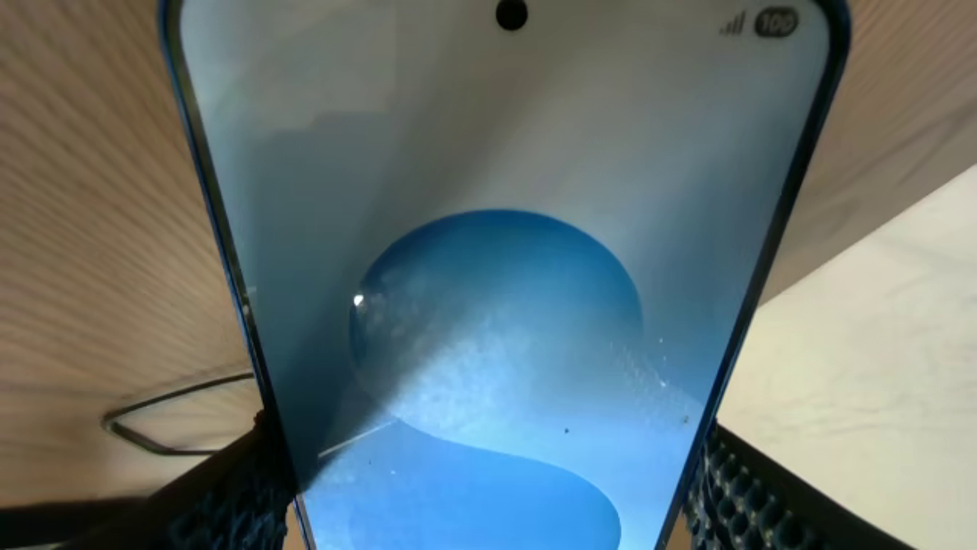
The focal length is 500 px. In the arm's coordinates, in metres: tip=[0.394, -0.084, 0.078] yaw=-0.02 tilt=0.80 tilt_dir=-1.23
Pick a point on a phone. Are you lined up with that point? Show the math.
Phone: at (499, 173)
Where the gripper would land, going straight down: (487, 451)
Error right in the picture ≈ 0.012 m
Error up in the picture ≈ 0.045 m
Picture right, in the arm's axes = (cos(yaw), sin(yaw)) = (cos(-0.02), sin(-0.02)) = (1.000, -0.020)
Picture up, in the arm's axes = (-sin(yaw), cos(yaw)) = (0.020, 1.000)
Move = error right × picture right + error up × picture up = 0.012 × (1.000, -0.020) + 0.045 × (0.020, 1.000) = (0.013, 0.045) m
Goal = tip + move = (0.394, -0.084) + (0.013, 0.045) = (0.407, -0.039) m
Length of the move = √(0.013² + 0.045²) = 0.047 m
Lined up (within 0.02 m)? 0.047 ≥ 0.02, so no
